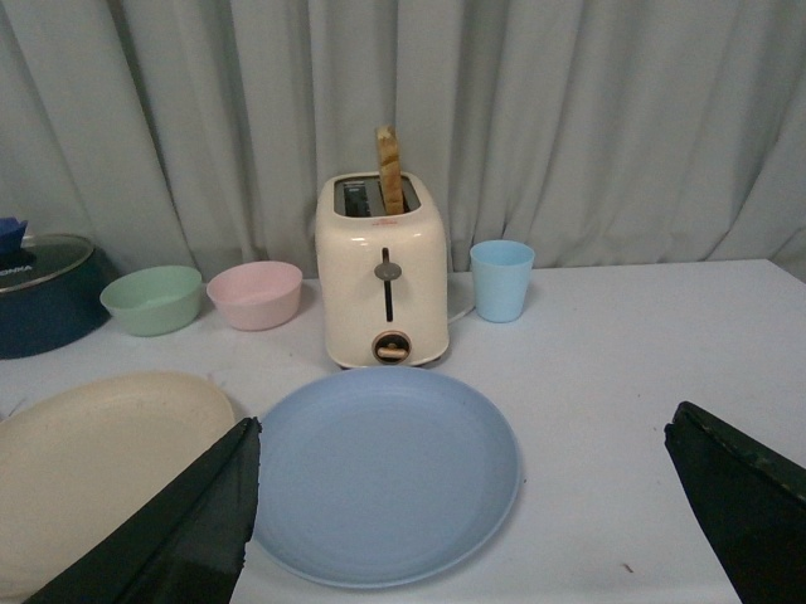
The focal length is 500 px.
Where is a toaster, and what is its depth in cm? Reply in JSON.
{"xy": [382, 263], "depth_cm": 45.2}
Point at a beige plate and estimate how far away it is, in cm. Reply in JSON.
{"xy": [98, 447], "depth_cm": 44.7}
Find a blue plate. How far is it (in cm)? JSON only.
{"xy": [391, 464], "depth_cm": 42.1}
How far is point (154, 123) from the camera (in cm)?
59.9
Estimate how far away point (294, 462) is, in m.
0.424
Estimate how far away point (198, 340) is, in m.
0.603
